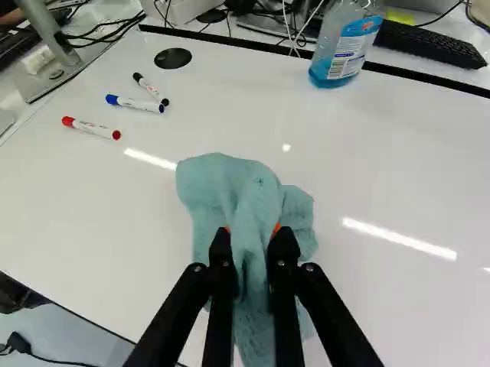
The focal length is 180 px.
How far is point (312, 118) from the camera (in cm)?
35.1
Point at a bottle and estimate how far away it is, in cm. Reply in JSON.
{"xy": [347, 43], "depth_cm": 31.4}
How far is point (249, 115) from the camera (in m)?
0.353
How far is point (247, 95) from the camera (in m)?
0.379
